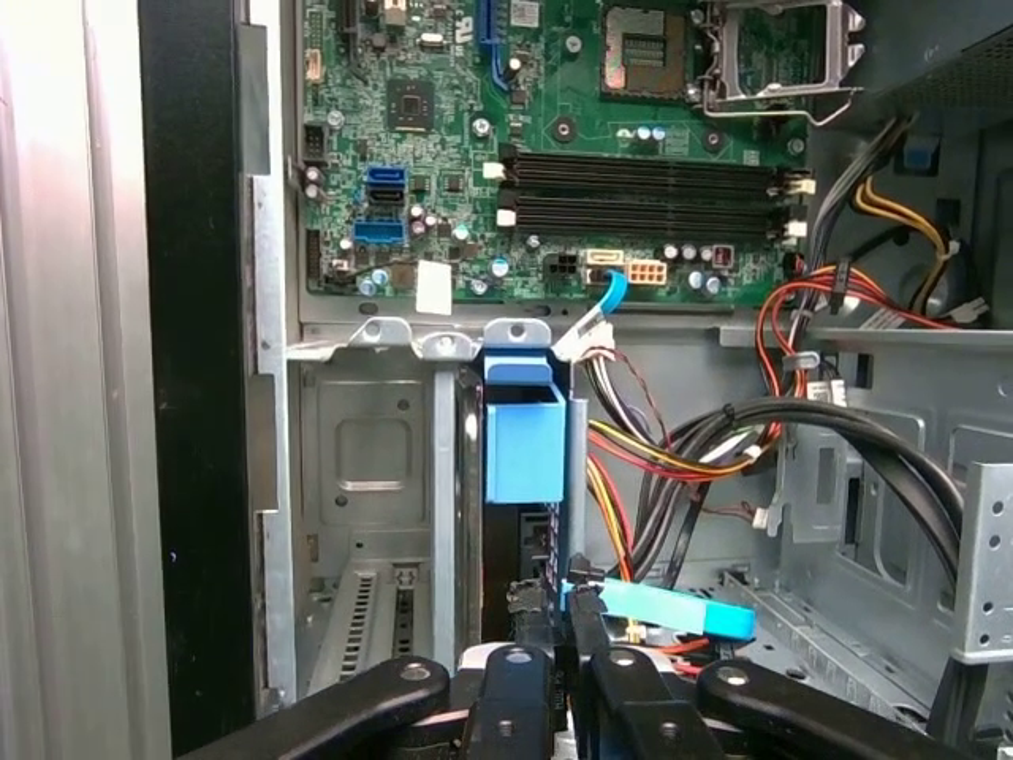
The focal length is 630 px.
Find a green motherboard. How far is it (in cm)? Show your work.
Pixel: (526, 143)
Edge pixels: (303, 152), (803, 152)
Span in the image = 803 - 303 = 500 px
Real span ≈ 24.9 cm
Distance from the camera = focal length × real span / span in the image = 630 × 24.9 / 500 = 31.4 cm
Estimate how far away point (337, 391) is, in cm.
31.7
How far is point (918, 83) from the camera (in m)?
0.271
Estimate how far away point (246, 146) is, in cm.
14.0
